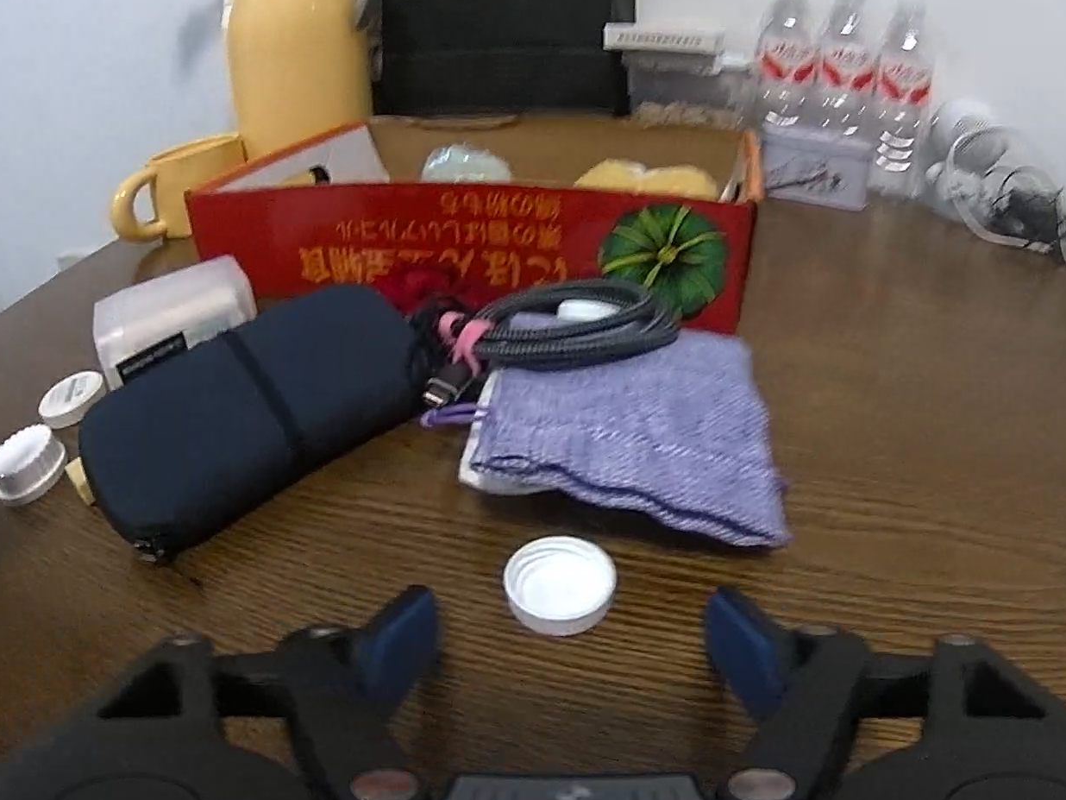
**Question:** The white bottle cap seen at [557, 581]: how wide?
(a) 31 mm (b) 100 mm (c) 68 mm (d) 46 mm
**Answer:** a

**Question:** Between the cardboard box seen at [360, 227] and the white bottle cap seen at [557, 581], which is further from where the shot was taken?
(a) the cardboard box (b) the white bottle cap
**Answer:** a

